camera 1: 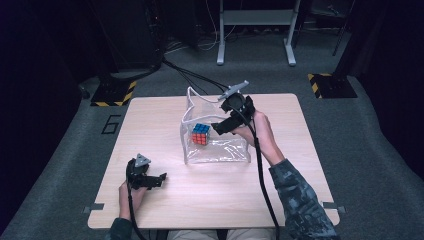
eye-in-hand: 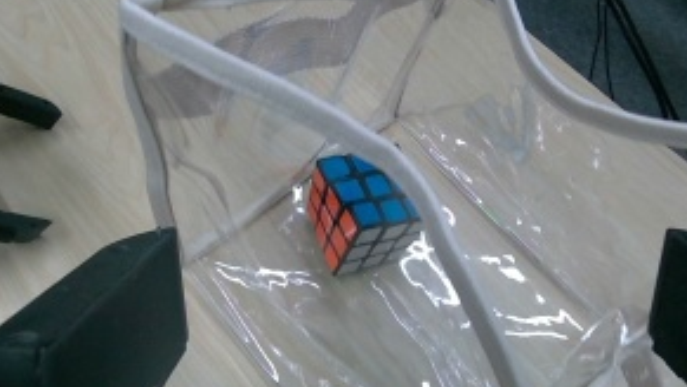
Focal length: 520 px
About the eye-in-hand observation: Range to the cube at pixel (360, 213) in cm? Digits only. 29.5
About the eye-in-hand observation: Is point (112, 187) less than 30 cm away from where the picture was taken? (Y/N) N.
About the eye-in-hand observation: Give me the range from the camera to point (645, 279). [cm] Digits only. 36.0
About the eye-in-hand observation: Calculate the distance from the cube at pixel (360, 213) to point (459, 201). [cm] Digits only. 11.5
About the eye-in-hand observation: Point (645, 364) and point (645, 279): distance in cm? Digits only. 6.3
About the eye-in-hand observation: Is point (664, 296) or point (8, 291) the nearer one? point (664, 296)
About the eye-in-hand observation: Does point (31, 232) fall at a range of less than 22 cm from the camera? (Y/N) N.
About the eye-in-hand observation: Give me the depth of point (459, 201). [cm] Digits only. 38.0
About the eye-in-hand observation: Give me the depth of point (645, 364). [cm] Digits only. 32.8
